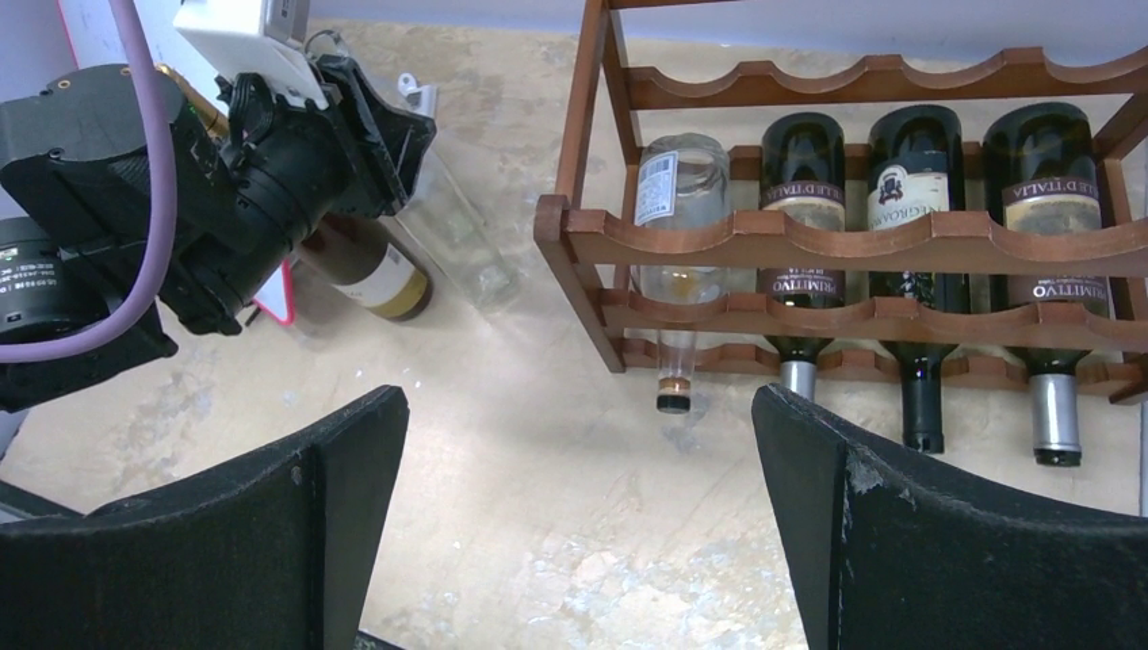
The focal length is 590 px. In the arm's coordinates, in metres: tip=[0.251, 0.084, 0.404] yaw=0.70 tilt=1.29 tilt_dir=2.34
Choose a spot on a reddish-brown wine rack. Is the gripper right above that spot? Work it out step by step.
Reddish-brown wine rack: at (951, 243)
Spot straight below the gripper: (678, 522)
Gap right in the image ≈ 0.156 m
Gap up in the image ≈ 0.109 m
Image right, in the arm's axes = (cos(yaw), sin(yaw)) = (cos(0.70), sin(0.70)) = (0.765, 0.644)
Image up, in the arm's axes = (-sin(yaw), cos(yaw)) = (-0.644, 0.765)
Move = gap right × image right + gap up × image up = 0.156 × (0.765, 0.644) + 0.109 × (-0.644, 0.765) = (0.049, 0.184) m
Target = tip + move = (0.251, 0.084) + (0.049, 0.184) = (0.300, 0.268) m
Length of the move = √(0.049² + 0.184²) = 0.190 m
Lined up (within 0.02 m)? 0.190 ≥ 0.02, so no
